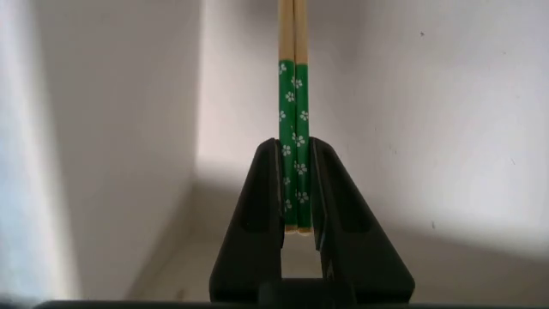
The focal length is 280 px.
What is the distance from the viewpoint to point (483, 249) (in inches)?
9.00

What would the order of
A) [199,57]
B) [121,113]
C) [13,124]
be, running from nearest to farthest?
1. [13,124]
2. [121,113]
3. [199,57]

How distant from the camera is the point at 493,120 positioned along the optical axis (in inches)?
7.72

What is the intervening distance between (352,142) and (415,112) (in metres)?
0.051

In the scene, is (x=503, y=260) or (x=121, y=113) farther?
(x=503, y=260)

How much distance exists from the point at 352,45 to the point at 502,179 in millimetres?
151

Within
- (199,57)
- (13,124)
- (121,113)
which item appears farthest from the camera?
(199,57)

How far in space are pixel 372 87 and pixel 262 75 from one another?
83 millimetres

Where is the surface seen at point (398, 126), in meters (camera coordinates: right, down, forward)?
(0.095, -0.022, 0.212)

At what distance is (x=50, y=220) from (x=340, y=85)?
194 millimetres

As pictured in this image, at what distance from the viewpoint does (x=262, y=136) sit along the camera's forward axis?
0.777 ft

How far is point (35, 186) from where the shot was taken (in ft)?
0.405

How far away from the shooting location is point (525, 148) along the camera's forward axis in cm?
19.8

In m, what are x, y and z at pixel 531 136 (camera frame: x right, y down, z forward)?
(0.181, -0.014, 0.194)

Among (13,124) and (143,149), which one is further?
(143,149)

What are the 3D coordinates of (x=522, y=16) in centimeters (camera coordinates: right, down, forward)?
(15.8, -8.8, 17.6)

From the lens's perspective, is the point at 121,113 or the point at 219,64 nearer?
the point at 121,113

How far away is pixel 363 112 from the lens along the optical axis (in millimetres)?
214

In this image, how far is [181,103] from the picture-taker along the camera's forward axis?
21.4 cm

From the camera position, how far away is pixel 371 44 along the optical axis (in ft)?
0.647

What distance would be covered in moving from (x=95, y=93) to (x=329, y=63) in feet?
0.496

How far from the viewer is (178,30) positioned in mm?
191

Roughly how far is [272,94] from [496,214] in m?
0.199
